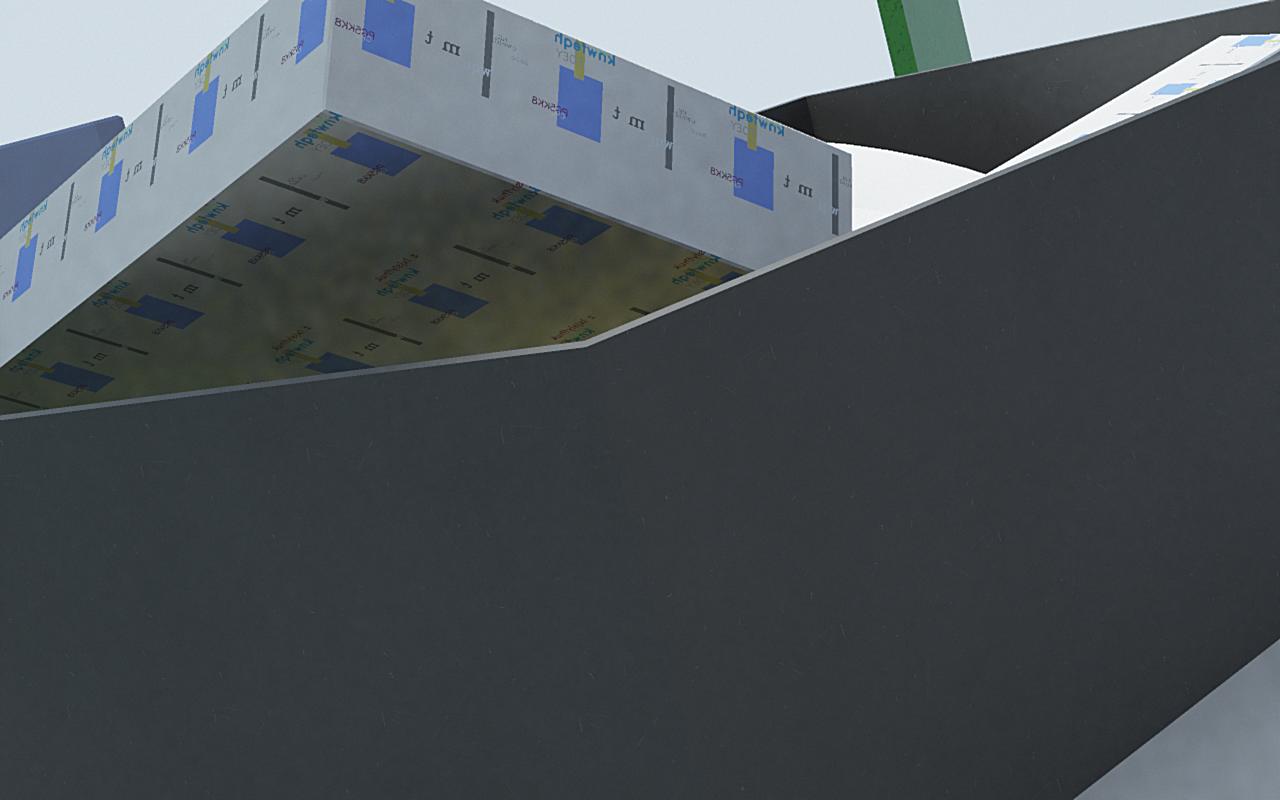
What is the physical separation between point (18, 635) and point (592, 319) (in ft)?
0.655

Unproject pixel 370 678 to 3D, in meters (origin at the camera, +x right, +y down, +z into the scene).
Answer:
(-0.070, 0.072, 0.642)

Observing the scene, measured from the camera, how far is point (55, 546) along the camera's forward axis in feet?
2.364

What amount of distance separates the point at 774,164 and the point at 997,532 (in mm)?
151

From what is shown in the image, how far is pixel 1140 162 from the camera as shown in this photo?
73.2 cm

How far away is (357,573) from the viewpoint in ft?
2.076

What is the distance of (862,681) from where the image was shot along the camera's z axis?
61.8cm

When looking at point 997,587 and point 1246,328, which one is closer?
point 997,587

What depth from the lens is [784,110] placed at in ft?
4.043

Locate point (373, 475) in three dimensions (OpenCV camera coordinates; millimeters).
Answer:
(-67, 19, 617)

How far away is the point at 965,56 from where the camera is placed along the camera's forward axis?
3343 mm

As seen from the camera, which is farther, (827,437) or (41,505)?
(41,505)

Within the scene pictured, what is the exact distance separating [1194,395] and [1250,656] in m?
0.083

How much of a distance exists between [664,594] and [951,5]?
9.334 ft

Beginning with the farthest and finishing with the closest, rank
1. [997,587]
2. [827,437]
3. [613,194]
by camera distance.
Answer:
[613,194] > [997,587] > [827,437]

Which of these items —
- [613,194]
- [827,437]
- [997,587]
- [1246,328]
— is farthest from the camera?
[1246,328]

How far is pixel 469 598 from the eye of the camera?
0.607 metres

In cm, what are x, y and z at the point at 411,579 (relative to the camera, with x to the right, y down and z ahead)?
(-5.7, 4.5, 61.9)

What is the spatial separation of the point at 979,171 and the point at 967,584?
0.565 metres

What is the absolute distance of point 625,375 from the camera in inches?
22.21

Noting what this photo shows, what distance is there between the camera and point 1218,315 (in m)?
0.758

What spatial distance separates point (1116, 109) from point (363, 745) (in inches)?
18.74
